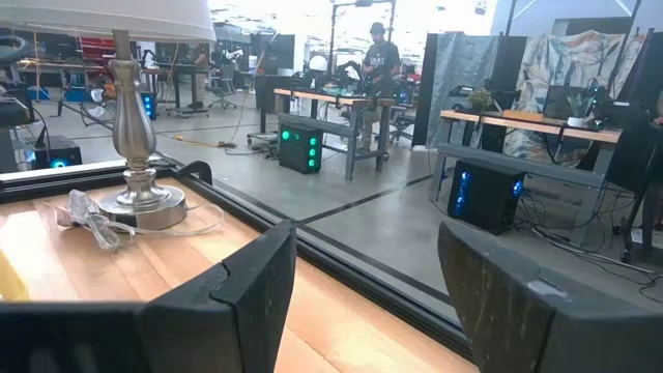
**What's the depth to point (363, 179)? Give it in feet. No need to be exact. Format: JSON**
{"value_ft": 12}

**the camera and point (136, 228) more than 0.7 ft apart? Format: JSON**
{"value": true}

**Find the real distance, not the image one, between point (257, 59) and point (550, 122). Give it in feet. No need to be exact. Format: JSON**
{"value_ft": 13}

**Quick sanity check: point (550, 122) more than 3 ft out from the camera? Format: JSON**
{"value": true}

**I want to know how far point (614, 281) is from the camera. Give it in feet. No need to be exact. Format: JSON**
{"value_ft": 7}

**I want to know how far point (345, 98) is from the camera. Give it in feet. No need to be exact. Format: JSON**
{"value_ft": 11}

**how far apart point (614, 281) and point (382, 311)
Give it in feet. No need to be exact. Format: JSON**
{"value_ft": 8}

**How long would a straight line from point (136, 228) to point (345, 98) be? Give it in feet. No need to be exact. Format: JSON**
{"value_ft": 10}

